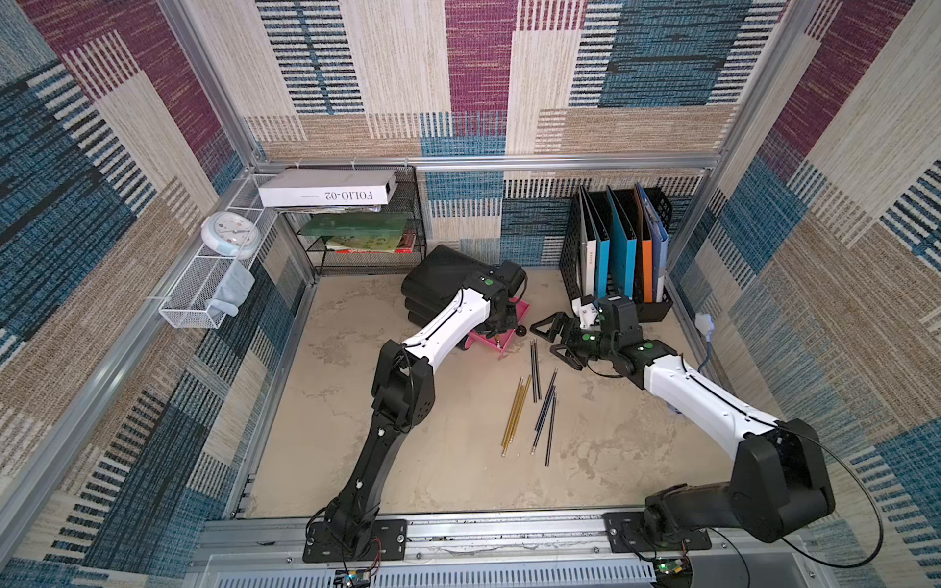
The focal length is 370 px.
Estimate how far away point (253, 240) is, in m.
0.783
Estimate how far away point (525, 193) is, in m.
1.063
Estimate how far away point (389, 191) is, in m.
0.882
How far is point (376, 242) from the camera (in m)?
1.028
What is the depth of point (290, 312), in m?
1.153
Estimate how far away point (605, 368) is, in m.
0.998
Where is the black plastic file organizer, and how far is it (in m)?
(610, 245), 0.872 m
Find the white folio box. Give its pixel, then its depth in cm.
(325, 191), 79.8 cm
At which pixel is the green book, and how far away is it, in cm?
(390, 225), 101.7 cm
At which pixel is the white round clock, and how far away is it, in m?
(239, 234), 0.774 m
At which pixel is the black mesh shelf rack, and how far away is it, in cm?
(388, 239), 103.8 cm
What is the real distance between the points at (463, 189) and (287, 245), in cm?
56.2
